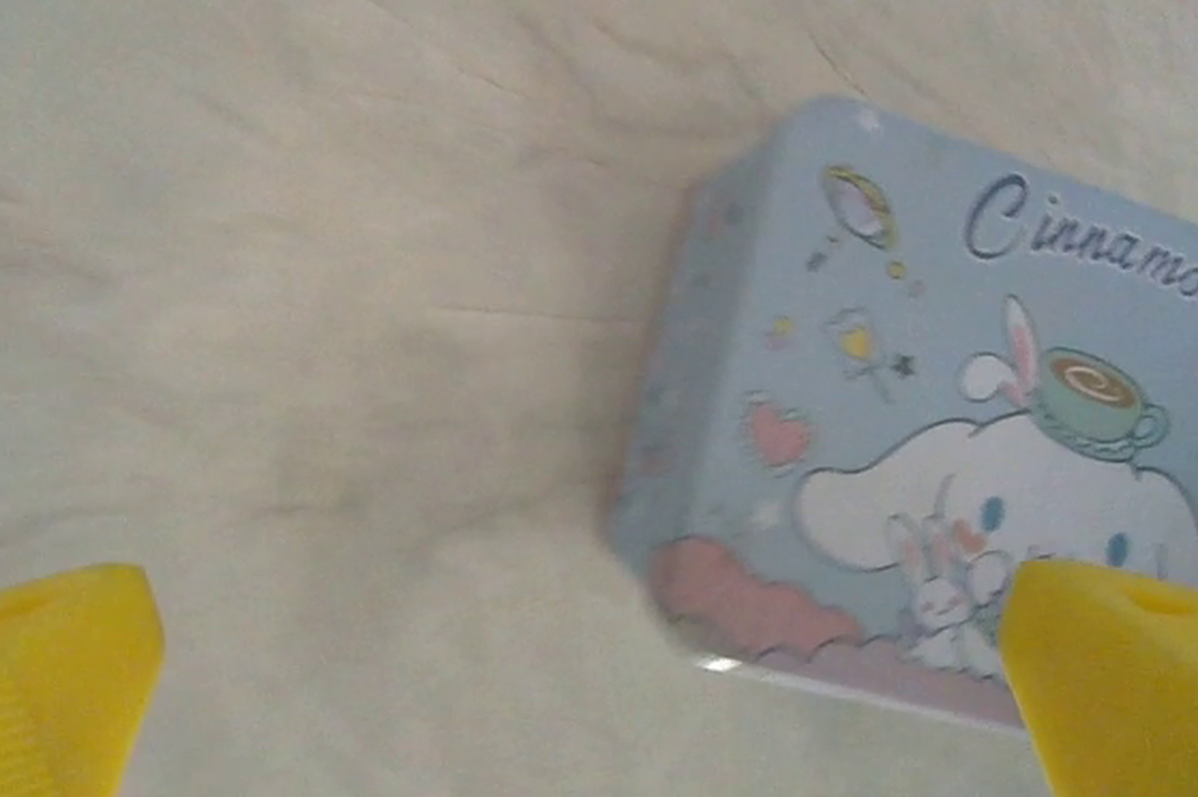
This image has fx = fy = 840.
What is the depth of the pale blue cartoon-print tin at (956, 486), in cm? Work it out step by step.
Physical size ~ 12.7 cm
Endpoints: (904, 705), (1032, 167)
Size in the image = sqrt((1032 - 904)**2 + (705 - 167)**2) = 553 px
Depth = focal length * physical size / size in the image = 840 * 12.7 / 553 = 19.3 cm
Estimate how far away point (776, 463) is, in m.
0.182
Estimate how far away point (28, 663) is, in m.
0.073
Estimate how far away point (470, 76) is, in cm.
25.3
